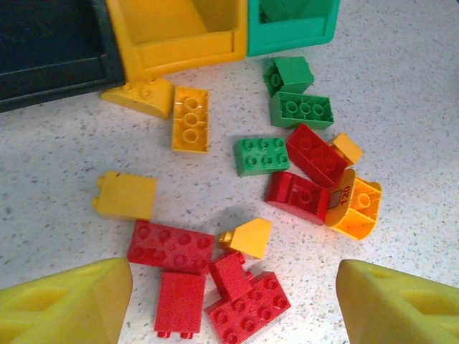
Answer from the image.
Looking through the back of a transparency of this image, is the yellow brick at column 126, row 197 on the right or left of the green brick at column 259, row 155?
right
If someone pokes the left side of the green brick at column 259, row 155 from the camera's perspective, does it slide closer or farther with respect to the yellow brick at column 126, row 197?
farther
